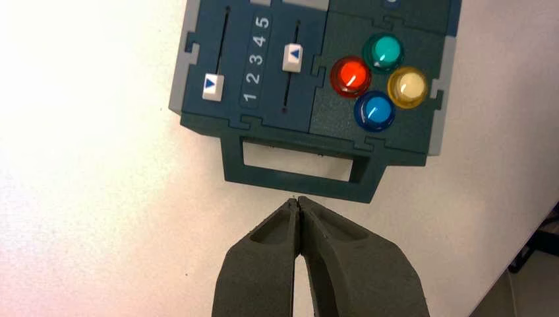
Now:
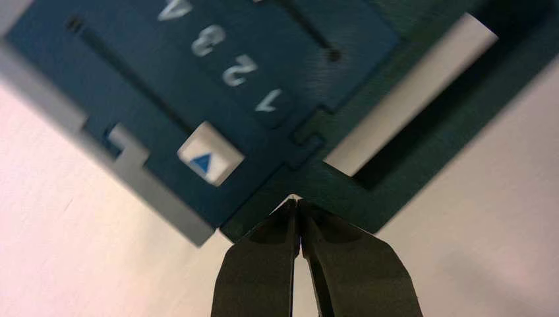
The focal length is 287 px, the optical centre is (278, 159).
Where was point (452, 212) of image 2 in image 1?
[396, 180]
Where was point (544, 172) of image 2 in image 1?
[457, 170]
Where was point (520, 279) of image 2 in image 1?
[434, 240]
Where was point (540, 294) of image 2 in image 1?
[445, 255]
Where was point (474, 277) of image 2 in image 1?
[405, 230]
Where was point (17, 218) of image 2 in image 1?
[122, 111]
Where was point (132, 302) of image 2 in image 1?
[173, 187]
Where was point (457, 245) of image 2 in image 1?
[396, 204]
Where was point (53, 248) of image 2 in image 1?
[137, 136]
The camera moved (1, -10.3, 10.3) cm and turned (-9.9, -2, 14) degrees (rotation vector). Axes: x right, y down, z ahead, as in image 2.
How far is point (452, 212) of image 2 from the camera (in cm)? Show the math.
Same point in image 1: (396, 180)
Lens distortion: small
Corrected for the turn = (396, 180) rotated by (9.9, 2, -14) degrees = (405, 99)
Parallax in y = 99 − 212 = -113 px
Pixels from centre = 99 − 159 = -60 px
Depth = (focal length × move down − pixels from centre × move ahead) ÷ parallax = (287 × (-10.3) − (-60) × 10.3) ÷ (-113) = (-2956.1 − (-618)) ÷ (-113) = -2338.1 ÷ (-113) = 20.7 cm
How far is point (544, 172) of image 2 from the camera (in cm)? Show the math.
Same point in image 1: (457, 170)
Lens distortion: small
Corrected for the turn = (457, 170) rotated by (9.9, 2, -14) degrees = (466, 73)
Parallax in y = 73 − 172 = -99 px
Pixels from centre = 73 − 159 = -86 px
Depth = (focal length × move down − pixels from centre × move ahead) ÷ parallax = (287 × (-10.3) − (-86) × 10.3) ÷ (-99) = (-2956.1 − (-885.8)) ÷ (-99) = -2070.3 ÷ (-99) = 20.9 cm
